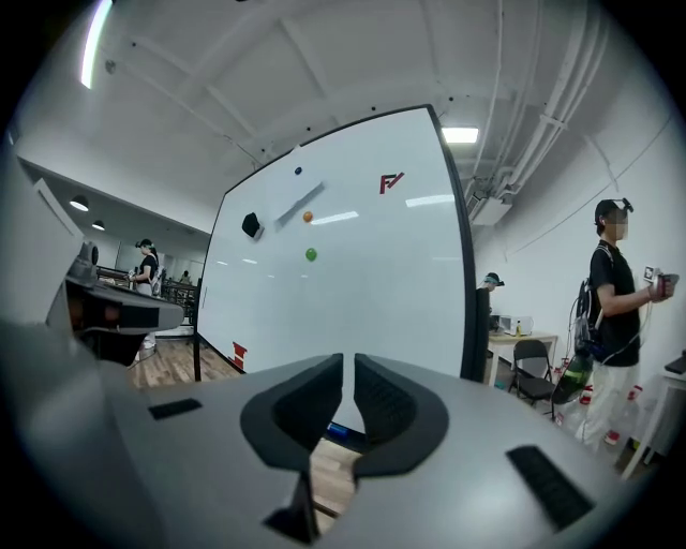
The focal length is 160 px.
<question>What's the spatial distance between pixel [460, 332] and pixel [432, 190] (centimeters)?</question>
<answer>Straight line: 29.0cm.</answer>
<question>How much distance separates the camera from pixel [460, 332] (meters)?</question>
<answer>Its depth is about 0.235m.</answer>
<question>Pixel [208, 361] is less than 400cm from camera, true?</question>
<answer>Yes.</answer>
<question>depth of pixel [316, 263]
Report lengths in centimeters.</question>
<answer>Pixel [316, 263] sits about 39.8cm away.</answer>
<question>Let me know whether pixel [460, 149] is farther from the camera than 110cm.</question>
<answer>Yes.</answer>
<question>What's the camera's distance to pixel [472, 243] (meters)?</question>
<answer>About 0.251m.</answer>
